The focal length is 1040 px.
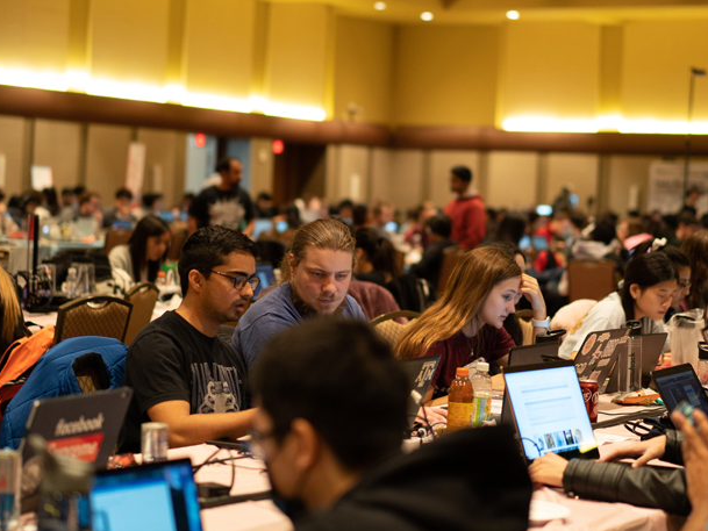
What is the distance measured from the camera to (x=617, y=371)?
4.44 metres

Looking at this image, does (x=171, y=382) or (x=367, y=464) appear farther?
(x=171, y=382)

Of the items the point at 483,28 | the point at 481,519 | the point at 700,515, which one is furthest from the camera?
the point at 483,28

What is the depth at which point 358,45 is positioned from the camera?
62.6ft

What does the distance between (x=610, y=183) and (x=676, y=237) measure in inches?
311

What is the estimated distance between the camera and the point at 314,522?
1334mm

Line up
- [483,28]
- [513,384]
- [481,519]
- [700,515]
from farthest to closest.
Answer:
[483,28]
[513,384]
[700,515]
[481,519]

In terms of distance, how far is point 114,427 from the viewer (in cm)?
246

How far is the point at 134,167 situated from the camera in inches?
627

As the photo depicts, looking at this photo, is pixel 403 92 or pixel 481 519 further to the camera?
pixel 403 92

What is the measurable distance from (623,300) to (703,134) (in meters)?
14.0

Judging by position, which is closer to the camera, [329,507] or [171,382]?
[329,507]

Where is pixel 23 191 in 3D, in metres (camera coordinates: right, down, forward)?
(-4.59, -1.03, 14.56)

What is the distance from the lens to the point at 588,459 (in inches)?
117

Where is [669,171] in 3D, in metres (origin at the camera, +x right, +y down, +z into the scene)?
(5.54, -1.66, 18.14)

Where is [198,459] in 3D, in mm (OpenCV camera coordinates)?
(-446, 557, 2969)

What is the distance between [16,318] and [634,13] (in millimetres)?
14648

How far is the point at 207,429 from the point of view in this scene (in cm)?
313

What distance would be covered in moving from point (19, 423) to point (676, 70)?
16729 mm

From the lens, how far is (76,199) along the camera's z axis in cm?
1383

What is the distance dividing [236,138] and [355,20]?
333 centimetres

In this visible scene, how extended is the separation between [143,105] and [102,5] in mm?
1532

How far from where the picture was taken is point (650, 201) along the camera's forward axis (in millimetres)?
18309
